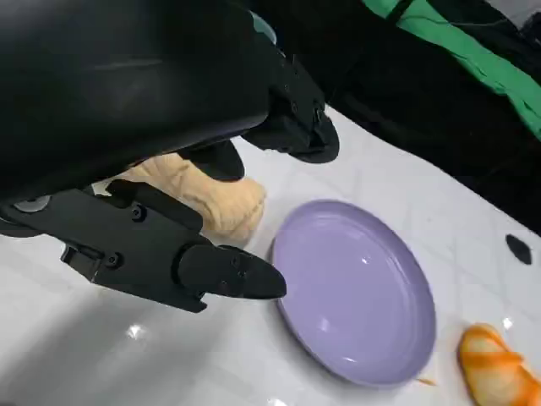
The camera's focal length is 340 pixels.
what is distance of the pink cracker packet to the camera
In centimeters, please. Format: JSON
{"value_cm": null}
When you look at this picture and think about how far things are from the camera, which would you say is nearer, the point at (37, 329) or the plate? Format: JSON
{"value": "point at (37, 329)"}
What's the distance between the towel near (203, 196) and the point at (298, 36)? In centimeters, please. Format: JSON
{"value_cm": 65.0}
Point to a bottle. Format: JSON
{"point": null}
